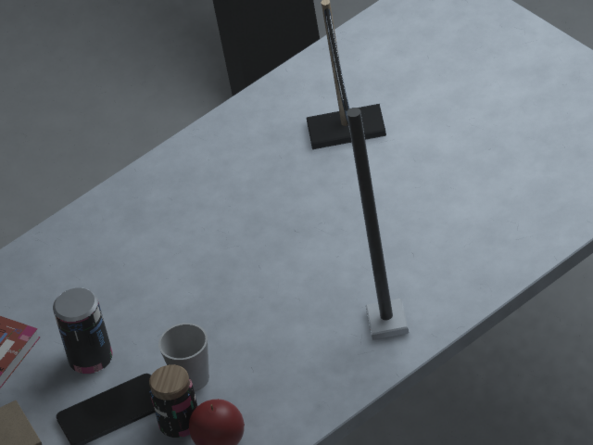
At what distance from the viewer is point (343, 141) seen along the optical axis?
390.4 centimetres

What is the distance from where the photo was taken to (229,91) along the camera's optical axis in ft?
17.01

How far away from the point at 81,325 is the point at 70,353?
6.8 centimetres

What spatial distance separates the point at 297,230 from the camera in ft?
12.43

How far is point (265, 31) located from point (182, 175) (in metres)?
1.08

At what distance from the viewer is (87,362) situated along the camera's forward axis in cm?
361.3

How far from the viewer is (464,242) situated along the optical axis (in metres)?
3.72

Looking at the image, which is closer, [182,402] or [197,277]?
[182,402]

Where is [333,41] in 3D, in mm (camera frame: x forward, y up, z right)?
(3735, 272, 55)

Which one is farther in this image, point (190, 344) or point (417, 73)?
point (417, 73)

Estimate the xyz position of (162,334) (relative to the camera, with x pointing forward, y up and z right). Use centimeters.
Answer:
(355.9, -16.0, -19.2)

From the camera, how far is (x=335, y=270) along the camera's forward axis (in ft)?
12.19

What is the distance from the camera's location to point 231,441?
136.05 inches

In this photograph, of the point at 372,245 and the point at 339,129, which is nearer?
the point at 372,245

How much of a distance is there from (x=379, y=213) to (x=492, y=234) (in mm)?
182

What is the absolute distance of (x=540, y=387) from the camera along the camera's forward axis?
4.50 metres

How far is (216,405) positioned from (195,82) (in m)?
1.84
